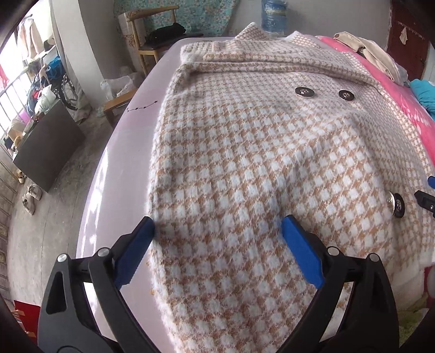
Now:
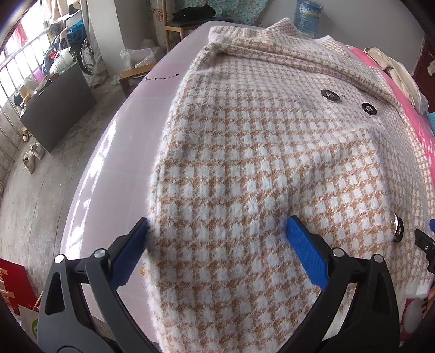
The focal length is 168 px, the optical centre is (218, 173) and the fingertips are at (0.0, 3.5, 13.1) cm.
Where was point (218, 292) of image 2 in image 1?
[225, 300]
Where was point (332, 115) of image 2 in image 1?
[309, 111]
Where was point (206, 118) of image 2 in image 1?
[187, 141]
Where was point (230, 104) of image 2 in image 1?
[209, 123]
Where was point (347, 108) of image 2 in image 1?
[323, 101]
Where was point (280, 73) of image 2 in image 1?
[253, 80]
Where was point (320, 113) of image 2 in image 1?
[297, 112]
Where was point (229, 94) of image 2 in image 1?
[206, 113]
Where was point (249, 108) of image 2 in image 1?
[226, 123]
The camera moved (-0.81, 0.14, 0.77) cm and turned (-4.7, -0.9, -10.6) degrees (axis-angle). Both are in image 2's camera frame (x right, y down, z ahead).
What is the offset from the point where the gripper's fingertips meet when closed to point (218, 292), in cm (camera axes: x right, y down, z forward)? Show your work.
Match in image 1: (225, 300)
Lens distortion: too large to triangulate
Estimated depth ≈ 8.1 cm
Right of the camera ≈ 0.0 cm
Down from the camera ≈ 7.1 cm
Offset = (right, down, depth) − fingertips = (0.0, 7.1, 8.1) − (0.0, 3.5, 13.1) = (0.0, 3.6, -5.0) cm
Between the fingers? no
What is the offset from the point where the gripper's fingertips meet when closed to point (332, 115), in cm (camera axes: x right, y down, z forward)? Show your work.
Match in image 1: (309, 111)
Lens distortion: too large to triangulate
Estimated depth ≈ 13.8 cm
Right of the camera ≈ 12.0 cm
Down from the camera ≈ -6.1 cm
Offset = (right, down, depth) − fingertips = (12.0, -6.1, 13.8) − (0.0, 3.5, 13.1) = (12.0, -9.6, 0.7) cm
Between the fingers? no
